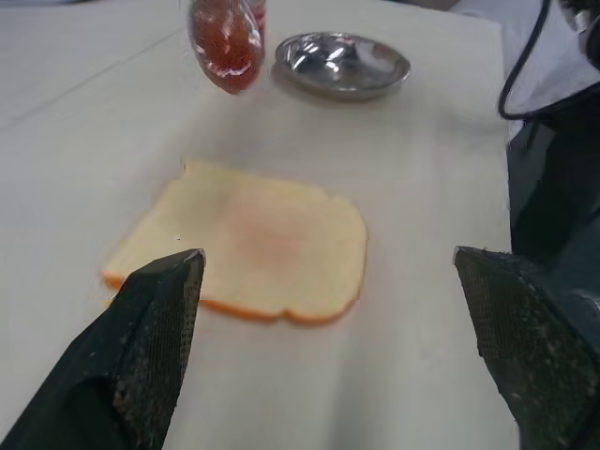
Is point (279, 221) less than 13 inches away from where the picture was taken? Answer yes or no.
Yes.
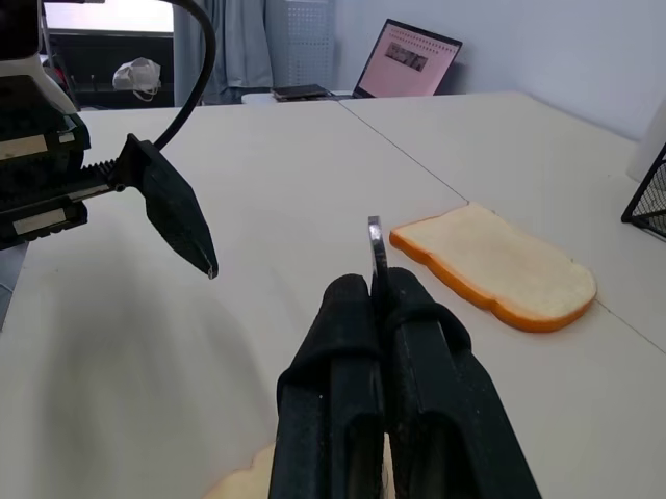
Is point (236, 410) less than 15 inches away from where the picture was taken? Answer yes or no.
Yes.
